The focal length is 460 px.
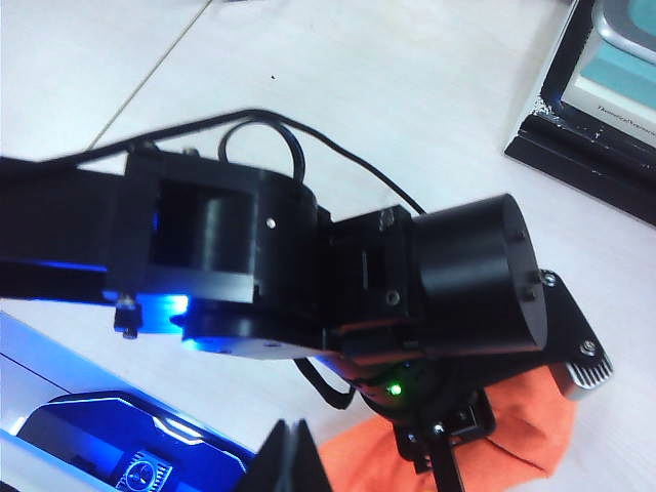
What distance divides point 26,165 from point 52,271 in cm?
3.2

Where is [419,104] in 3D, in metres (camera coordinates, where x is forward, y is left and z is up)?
(0.447, -0.082, 0.135)

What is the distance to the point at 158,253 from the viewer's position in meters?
0.14

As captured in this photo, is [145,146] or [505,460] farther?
[505,460]

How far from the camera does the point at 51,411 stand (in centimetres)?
96.2

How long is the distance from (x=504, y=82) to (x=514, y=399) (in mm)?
310

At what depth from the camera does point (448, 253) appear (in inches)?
6.59

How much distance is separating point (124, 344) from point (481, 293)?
293mm

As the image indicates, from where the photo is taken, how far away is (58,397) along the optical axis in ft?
3.36

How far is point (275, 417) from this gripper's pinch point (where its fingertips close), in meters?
0.27

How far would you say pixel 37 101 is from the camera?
419mm

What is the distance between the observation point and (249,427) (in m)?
0.34

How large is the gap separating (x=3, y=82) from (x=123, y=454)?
76.8 centimetres

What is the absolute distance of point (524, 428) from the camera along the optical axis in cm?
29.5

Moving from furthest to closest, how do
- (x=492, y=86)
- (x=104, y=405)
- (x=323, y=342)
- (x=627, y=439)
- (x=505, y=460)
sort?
(x=104, y=405)
(x=492, y=86)
(x=627, y=439)
(x=505, y=460)
(x=323, y=342)

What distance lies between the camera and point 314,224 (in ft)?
0.56

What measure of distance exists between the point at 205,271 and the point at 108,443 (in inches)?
38.61

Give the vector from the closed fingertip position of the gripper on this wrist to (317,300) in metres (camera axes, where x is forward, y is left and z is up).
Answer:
(0.068, -0.003, 0.017)

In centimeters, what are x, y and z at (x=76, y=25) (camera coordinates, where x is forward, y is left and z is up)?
(44.9, 24.7, 21.1)

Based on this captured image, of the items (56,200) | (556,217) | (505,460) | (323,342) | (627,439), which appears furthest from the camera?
(556,217)

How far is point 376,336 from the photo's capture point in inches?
7.13

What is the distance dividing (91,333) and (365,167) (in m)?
0.26

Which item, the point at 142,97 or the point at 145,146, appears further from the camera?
the point at 142,97

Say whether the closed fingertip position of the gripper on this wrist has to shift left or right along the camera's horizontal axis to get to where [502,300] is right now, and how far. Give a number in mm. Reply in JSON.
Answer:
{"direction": "right", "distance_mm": 67}

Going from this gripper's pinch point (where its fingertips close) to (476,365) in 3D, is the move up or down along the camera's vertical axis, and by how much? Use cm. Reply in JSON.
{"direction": "down", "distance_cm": 2.5}

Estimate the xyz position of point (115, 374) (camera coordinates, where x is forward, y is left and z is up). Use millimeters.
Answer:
(350, 163, -97)
